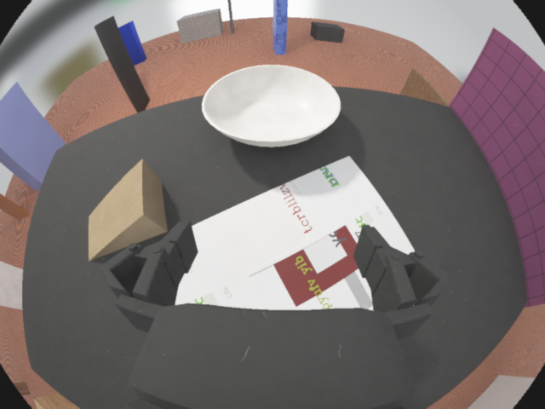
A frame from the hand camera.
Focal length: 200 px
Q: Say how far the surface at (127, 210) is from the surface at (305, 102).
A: approx. 26.9 cm
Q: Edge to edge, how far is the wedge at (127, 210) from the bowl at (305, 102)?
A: approx. 8.3 cm
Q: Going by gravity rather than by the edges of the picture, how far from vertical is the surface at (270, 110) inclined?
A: approx. 90 deg
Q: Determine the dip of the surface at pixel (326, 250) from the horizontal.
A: approx. 0 deg
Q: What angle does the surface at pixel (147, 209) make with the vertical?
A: approx. 1 deg
